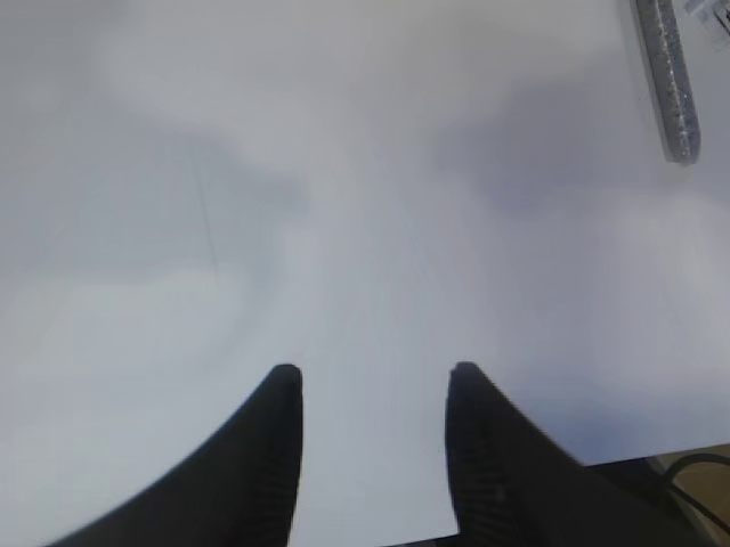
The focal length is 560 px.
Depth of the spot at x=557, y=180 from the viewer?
about 28.5 cm

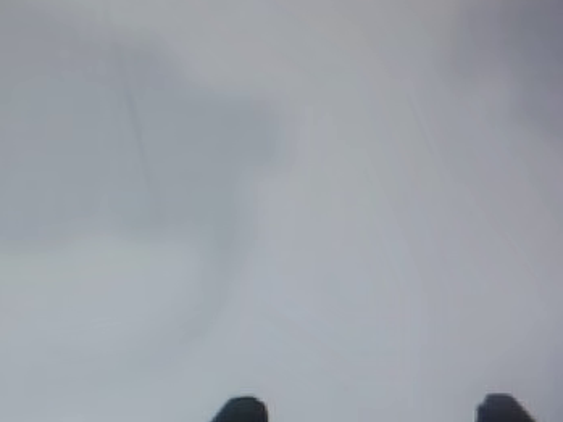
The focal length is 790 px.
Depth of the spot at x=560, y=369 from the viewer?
about 27.2 cm

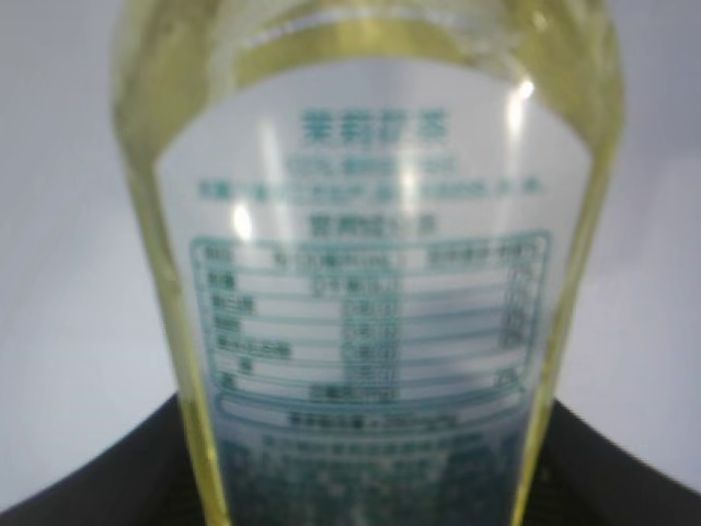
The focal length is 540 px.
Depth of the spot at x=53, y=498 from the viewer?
about 6.6 cm

